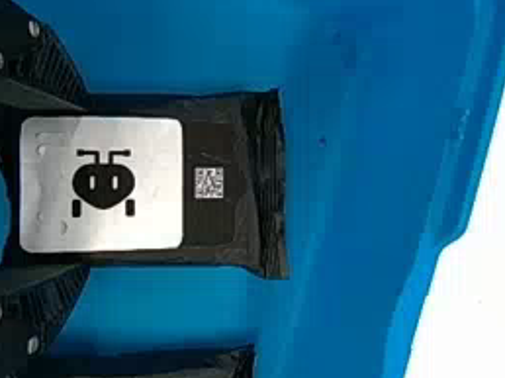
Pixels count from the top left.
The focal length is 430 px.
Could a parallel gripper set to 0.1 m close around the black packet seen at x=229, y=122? Yes.
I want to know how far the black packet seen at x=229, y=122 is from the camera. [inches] Looks like 7.6 in.
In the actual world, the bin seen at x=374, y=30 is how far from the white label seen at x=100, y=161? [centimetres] It's about 15.1 cm.
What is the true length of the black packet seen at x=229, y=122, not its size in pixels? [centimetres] Somewhere around 12.1 cm.
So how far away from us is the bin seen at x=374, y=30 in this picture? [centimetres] Its depth is about 21.7 cm.
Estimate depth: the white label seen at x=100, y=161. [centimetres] Close to 17.6 cm.
